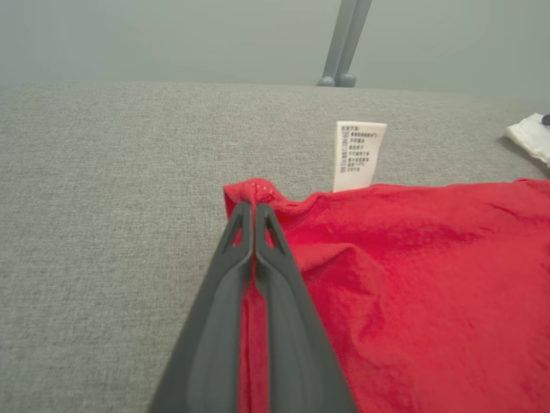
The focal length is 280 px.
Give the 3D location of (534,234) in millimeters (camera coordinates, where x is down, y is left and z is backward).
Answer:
(17, -152, -175)

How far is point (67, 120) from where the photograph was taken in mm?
189

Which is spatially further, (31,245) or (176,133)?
(176,133)

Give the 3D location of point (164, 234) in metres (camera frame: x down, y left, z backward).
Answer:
(0.014, 0.056, -0.138)

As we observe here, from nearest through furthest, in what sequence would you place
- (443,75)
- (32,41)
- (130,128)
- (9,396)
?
(9,396), (130,128), (32,41), (443,75)

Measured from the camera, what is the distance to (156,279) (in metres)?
0.123

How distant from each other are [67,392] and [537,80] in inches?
41.65

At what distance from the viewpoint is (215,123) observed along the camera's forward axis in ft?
0.689

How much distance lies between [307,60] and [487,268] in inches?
20.28

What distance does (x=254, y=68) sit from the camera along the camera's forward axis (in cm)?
54.0

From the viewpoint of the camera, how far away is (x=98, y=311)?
11.0 centimetres

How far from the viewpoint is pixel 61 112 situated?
0.195m

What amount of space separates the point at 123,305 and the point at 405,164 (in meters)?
0.195

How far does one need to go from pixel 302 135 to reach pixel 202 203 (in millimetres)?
101

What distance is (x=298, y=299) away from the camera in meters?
0.068

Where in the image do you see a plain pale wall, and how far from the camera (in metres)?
[107,39], 0.441 metres

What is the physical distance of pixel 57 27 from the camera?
0.407m

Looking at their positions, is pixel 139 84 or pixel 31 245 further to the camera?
pixel 139 84
